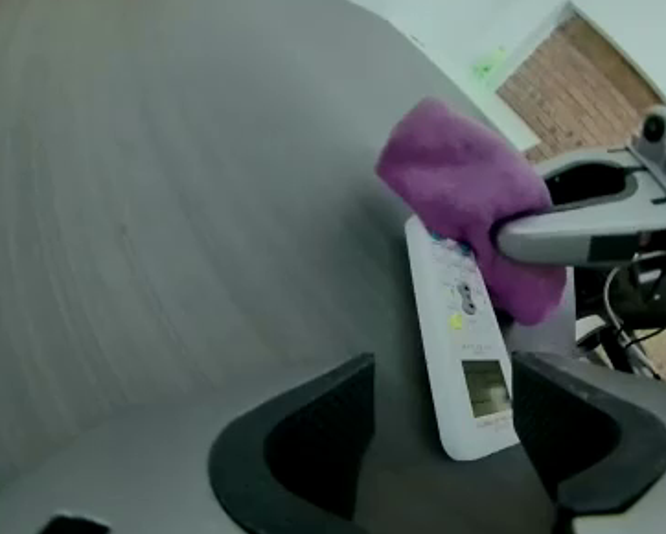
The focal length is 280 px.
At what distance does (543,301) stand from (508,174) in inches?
3.57

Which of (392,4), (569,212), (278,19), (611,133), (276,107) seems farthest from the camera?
(611,133)

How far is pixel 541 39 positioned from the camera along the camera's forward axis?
93.2cm

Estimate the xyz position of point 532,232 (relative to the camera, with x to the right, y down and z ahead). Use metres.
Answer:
(0.098, -0.015, 0.113)

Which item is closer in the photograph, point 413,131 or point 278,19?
point 413,131

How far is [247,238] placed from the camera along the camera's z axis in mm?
128

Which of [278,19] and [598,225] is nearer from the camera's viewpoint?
[598,225]

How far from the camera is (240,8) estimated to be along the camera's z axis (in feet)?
0.785

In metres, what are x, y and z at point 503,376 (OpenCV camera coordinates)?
(0.076, 0.056, 0.113)

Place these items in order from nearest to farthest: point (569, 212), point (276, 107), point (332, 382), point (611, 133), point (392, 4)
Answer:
point (332, 382)
point (569, 212)
point (276, 107)
point (392, 4)
point (611, 133)

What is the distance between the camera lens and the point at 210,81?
165 mm

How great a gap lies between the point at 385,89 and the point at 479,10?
1.035m

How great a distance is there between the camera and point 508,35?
2.975 feet

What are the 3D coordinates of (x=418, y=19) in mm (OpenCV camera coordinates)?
(223, -838, 696)

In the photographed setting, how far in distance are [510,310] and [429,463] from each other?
4.29 inches

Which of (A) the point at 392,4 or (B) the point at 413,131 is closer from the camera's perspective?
(B) the point at 413,131

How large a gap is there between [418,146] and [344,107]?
0.133 m

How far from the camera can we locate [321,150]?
18.2cm

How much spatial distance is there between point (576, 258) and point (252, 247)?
6.24 inches

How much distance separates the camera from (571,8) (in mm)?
711

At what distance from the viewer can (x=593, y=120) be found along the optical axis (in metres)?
0.928

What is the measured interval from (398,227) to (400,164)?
0.161 ft

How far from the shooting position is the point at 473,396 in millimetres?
105
